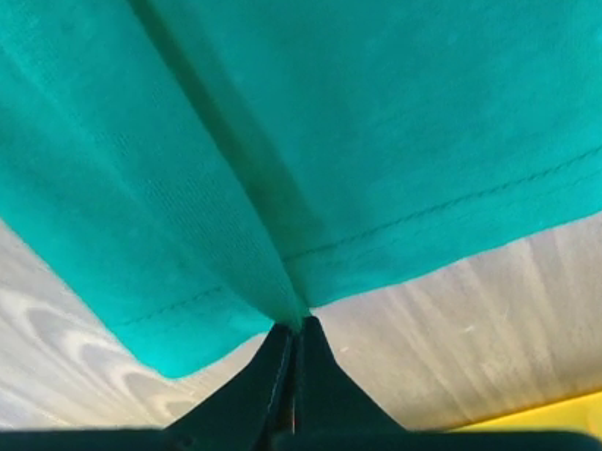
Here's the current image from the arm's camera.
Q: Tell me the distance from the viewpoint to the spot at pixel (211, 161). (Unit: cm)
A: Approx. 12.3 centimetres
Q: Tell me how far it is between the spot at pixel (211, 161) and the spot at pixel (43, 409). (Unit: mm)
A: Approx. 139 millimetres
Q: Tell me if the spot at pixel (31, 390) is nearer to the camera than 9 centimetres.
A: No
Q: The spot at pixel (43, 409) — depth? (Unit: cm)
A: Approx. 20.8 centimetres
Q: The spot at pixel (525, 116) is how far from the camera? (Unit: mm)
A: Approx. 120 millimetres
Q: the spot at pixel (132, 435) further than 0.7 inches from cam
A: Yes
